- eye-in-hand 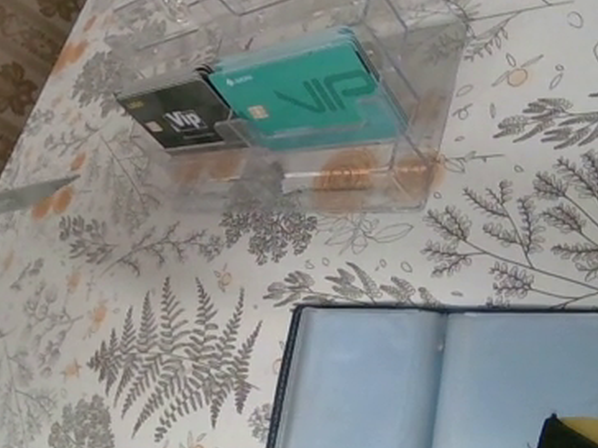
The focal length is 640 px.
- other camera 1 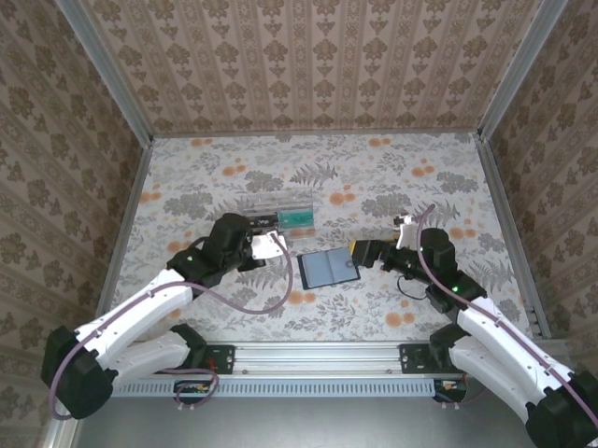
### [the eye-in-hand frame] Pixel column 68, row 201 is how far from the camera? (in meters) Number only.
0.557

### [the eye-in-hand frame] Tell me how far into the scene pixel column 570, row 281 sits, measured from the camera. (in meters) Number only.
0.255

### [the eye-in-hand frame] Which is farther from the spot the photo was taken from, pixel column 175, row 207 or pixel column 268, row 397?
pixel column 175, row 207

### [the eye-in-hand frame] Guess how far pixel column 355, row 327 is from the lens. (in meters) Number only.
0.292

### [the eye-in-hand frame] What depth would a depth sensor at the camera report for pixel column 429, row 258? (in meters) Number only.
0.298

